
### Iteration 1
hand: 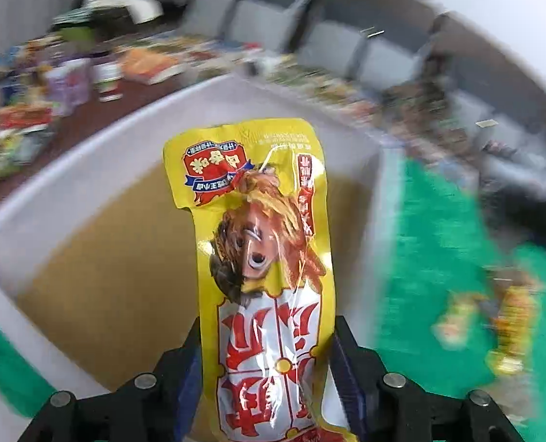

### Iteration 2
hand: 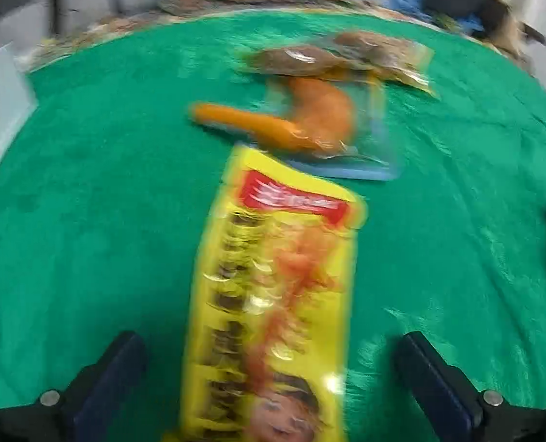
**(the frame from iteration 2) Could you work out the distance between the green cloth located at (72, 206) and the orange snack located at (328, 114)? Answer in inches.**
6.8 inches

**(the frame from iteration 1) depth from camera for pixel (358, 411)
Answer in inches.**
2.6 inches

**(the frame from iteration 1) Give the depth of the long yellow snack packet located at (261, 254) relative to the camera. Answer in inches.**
3.7 inches

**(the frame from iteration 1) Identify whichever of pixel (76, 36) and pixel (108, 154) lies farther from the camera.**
Pixel (76, 36)

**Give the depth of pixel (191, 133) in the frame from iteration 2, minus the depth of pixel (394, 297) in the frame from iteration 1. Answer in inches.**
-6.5 inches

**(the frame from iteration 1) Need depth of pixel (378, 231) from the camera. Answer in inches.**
11.9 inches

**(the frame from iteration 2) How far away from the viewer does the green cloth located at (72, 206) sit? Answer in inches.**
6.2 inches

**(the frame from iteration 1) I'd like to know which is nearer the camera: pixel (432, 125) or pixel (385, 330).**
Pixel (385, 330)

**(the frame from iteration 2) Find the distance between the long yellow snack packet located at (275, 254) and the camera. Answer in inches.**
4.9 inches

